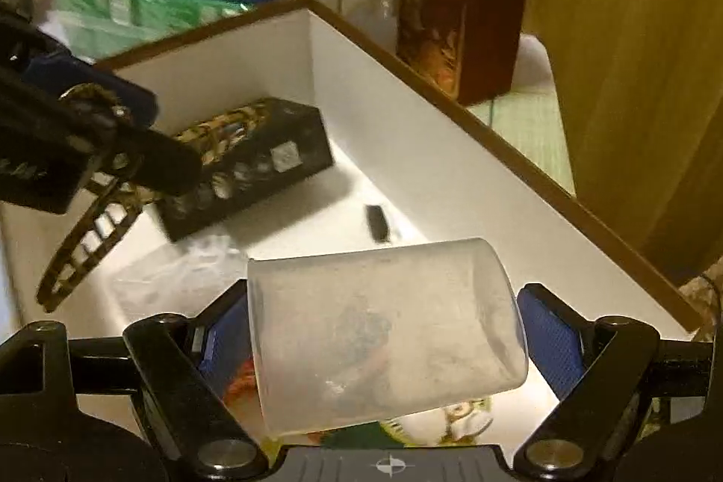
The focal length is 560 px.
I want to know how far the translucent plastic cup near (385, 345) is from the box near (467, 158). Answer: 19.6 cm
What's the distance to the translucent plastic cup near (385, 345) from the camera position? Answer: 12.8 cm
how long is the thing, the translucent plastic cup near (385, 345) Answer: 6.6 cm
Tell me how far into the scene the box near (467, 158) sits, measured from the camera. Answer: 31.4 cm
